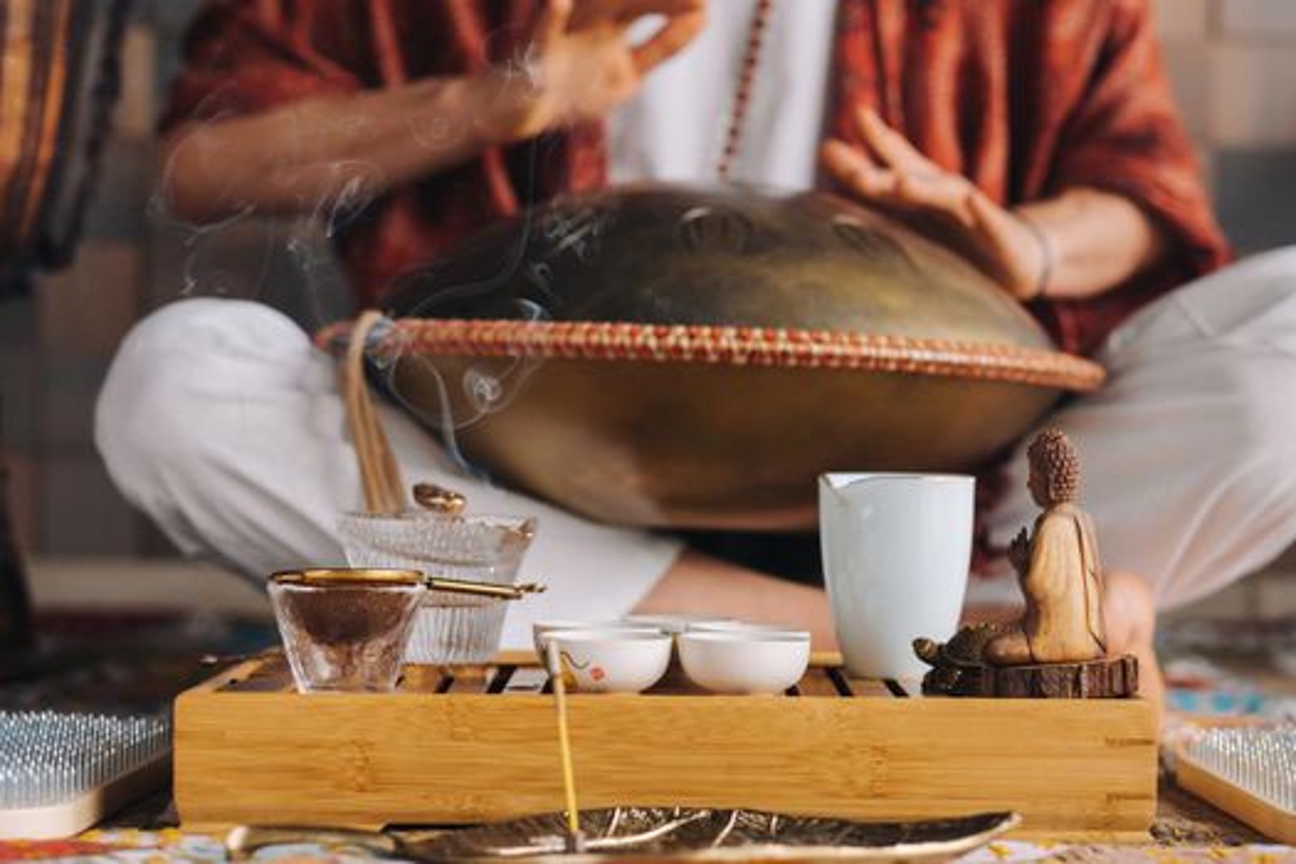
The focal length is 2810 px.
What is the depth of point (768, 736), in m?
1.157
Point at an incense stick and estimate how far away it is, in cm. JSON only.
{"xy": [564, 739], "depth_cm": 111.8}
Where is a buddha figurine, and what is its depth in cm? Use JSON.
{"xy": [1055, 569], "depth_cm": 118.8}
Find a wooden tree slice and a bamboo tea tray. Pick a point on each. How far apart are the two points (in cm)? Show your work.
Wooden tree slice: pixel (1040, 680), depth: about 117.0 cm
Bamboo tea tray: pixel (657, 751), depth: about 116.0 cm
Offset in the image plane: about 16.2 cm
Depth offset = 117.0 - 116.0 = 1.0 cm
Total distance = sqrt(offset in the image plane^2 + depth offset^2) = sqrt(16.2^2 + 1.0^2) = 16.2 cm
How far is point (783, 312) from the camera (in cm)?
152.0
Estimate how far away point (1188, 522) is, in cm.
170.1
